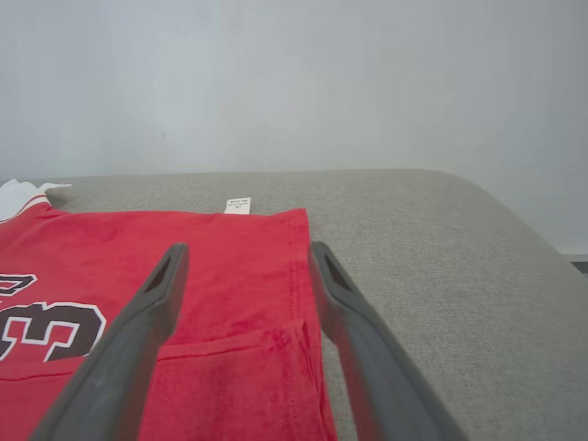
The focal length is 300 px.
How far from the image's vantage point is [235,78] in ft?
1.589

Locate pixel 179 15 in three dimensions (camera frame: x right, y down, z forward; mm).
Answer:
(-166, -299, 438)

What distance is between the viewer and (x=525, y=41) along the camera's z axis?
1.548ft

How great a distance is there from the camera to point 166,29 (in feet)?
1.461

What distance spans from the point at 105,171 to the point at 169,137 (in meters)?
0.156

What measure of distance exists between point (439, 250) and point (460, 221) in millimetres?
67

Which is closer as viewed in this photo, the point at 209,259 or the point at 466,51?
the point at 209,259

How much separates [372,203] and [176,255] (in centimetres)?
27.1

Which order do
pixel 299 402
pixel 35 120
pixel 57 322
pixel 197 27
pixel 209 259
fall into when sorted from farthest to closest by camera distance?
pixel 35 120
pixel 197 27
pixel 209 259
pixel 57 322
pixel 299 402

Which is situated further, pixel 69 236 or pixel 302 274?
pixel 69 236

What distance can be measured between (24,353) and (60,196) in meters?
0.239

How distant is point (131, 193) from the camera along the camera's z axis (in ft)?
1.136

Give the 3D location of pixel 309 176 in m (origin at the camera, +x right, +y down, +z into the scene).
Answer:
(0.019, -0.057, 0.403)

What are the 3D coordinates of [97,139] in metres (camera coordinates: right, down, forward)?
(-0.357, -0.149, 0.520)

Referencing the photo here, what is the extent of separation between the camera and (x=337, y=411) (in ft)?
0.506

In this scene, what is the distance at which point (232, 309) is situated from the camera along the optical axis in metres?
0.199

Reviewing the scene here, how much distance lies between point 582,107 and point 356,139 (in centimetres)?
35.0

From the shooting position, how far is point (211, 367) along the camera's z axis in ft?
0.528

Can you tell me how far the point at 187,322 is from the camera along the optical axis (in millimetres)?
187

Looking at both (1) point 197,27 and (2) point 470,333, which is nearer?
(2) point 470,333

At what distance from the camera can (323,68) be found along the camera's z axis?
48.3cm

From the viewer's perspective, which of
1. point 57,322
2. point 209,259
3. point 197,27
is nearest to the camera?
point 57,322

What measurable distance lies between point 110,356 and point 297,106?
500 millimetres
